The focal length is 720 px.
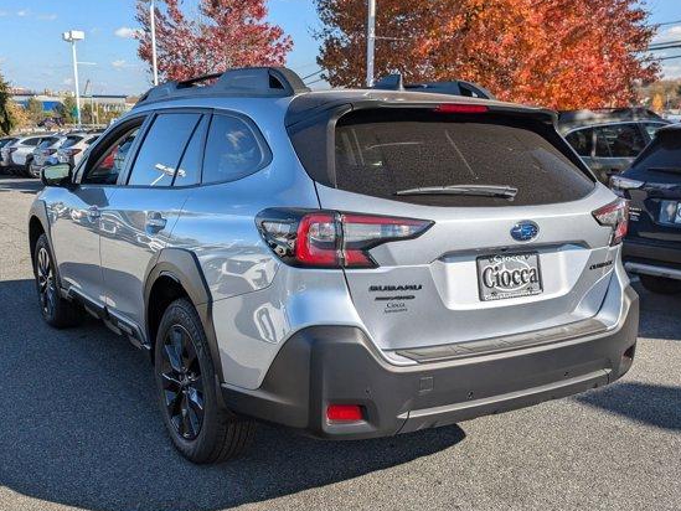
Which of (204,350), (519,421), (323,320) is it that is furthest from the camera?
(519,421)

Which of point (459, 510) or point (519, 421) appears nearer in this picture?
point (459, 510)

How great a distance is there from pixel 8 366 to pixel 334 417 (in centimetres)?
312

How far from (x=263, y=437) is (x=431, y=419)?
126 centimetres

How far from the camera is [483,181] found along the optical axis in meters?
3.01

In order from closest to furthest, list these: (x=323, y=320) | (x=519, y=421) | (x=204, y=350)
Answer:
(x=323, y=320)
(x=204, y=350)
(x=519, y=421)

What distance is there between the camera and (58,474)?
3306 millimetres

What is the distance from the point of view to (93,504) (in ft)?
10.0

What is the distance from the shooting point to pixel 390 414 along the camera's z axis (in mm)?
2671

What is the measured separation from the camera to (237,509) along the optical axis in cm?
303

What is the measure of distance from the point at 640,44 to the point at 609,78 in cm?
487

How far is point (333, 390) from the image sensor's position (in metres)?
2.61

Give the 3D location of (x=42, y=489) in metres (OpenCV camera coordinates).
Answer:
(-1.33, 1.04, 3.18)

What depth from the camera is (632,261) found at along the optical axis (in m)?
5.94

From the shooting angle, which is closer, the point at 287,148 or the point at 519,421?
the point at 287,148

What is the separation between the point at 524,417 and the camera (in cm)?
396

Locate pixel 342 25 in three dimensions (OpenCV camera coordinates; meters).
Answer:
(0.06, -6.03, 18.81)

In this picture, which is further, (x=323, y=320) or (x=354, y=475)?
(x=354, y=475)

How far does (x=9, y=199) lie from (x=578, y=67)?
46.4 ft

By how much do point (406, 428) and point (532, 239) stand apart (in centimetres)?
93

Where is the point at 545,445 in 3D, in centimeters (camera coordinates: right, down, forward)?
(103, 96, 361)

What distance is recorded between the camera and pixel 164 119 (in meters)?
4.08

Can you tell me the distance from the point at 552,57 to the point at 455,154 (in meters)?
13.3
